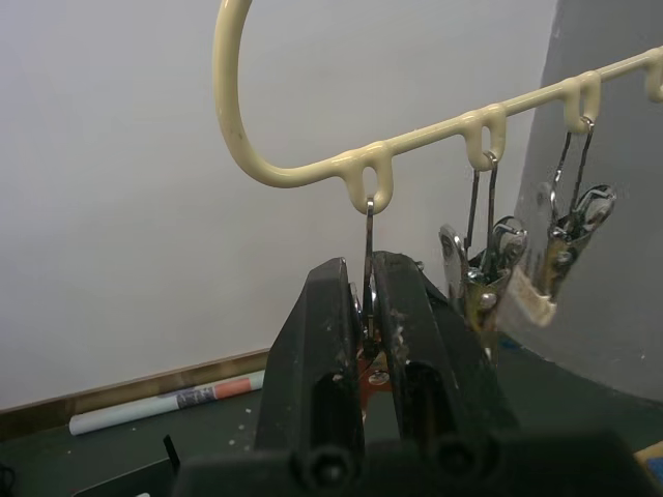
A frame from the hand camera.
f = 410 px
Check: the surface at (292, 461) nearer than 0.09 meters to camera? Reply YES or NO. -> YES
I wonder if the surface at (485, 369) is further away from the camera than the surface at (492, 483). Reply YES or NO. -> YES
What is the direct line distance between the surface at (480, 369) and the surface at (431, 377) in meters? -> 0.009 meters
